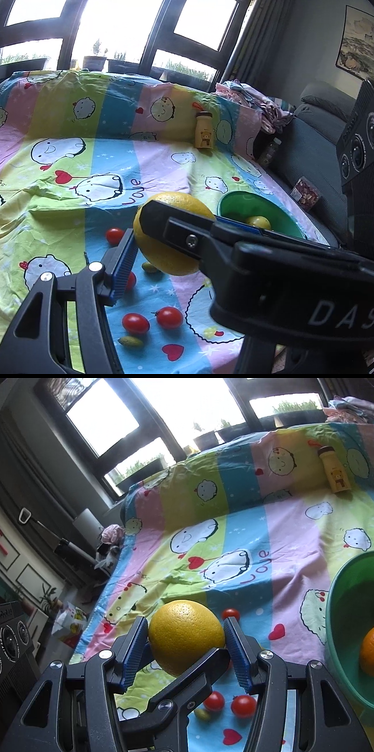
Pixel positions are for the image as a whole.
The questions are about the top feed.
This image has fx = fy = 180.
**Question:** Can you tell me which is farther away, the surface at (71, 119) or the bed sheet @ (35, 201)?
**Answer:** the surface at (71, 119)

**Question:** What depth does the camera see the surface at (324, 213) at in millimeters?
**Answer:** 588 millimeters

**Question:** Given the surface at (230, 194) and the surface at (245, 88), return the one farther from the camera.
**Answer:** the surface at (245, 88)

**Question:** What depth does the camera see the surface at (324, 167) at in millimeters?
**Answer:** 631 millimeters

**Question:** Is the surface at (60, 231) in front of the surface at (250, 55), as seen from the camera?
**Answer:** yes

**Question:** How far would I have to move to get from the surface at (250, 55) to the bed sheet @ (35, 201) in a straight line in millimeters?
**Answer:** 1475 millimeters

